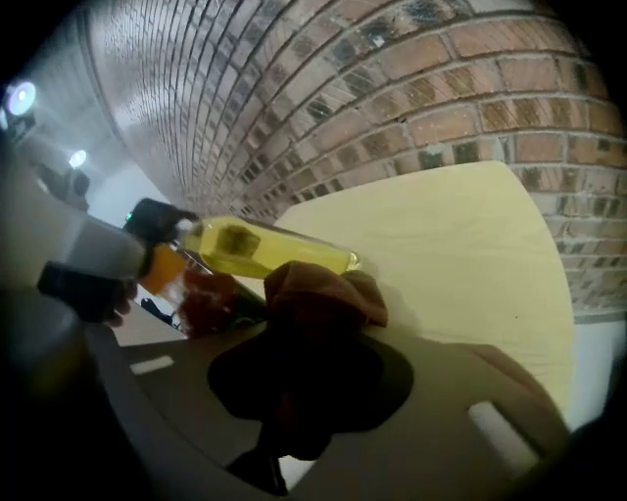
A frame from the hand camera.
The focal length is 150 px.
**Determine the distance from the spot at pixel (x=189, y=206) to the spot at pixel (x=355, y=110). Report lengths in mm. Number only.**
2607

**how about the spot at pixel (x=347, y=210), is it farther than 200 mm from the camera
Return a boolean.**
true

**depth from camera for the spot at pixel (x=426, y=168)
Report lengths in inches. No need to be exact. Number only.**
9

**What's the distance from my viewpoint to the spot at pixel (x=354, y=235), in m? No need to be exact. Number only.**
0.22

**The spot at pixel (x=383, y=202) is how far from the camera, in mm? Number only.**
236

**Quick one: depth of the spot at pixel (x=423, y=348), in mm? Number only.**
80

